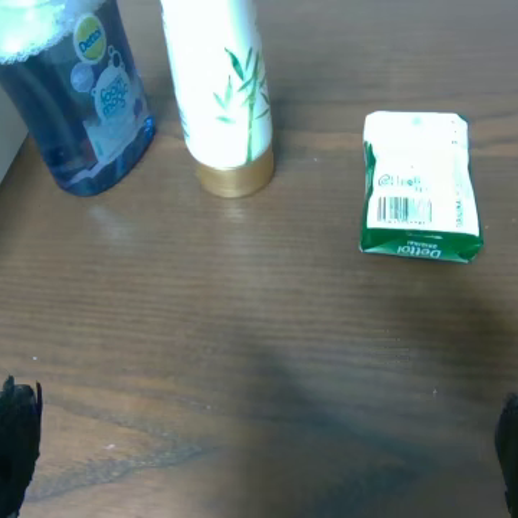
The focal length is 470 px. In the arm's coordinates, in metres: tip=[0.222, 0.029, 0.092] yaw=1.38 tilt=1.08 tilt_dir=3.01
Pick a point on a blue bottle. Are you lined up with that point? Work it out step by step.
Blue bottle: at (51, 48)
Where the gripper would land if lowered vertically: (293, 511)
Gap right in the image ≈ -0.102 m
Gap up in the image ≈ 0.177 m
Image right, in the arm's axes = (cos(yaw), sin(yaw)) = (cos(1.38), sin(1.38)) = (0.190, 0.982)
Image up, in the arm's axes = (-sin(yaw), cos(yaw)) = (-0.982, 0.190)
Move = gap right × image right + gap up × image up = -0.102 × (0.190, 0.982) + 0.177 × (-0.982, 0.190) = (-0.193, -0.067) m
Target = tip + move = (0.222, 0.029) + (-0.193, -0.067) = (0.029, -0.038) m
Length of the move = √((-0.193)² + (-0.067)²) = 0.204 m
Lined up (within 0.02 m)? 0.204 ≥ 0.02, so no
